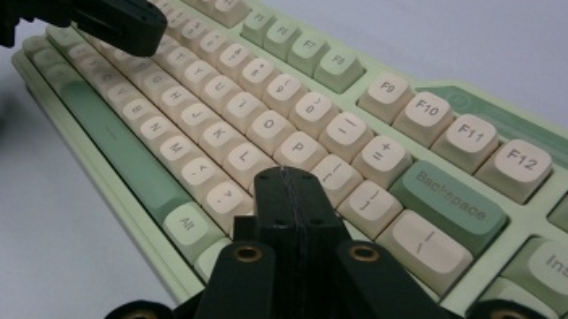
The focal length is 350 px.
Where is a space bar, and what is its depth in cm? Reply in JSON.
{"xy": [152, 185], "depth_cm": 15.7}
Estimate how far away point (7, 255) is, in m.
0.182
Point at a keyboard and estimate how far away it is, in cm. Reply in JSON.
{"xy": [458, 183], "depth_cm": 12.5}
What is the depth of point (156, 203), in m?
0.151
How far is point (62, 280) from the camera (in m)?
0.168
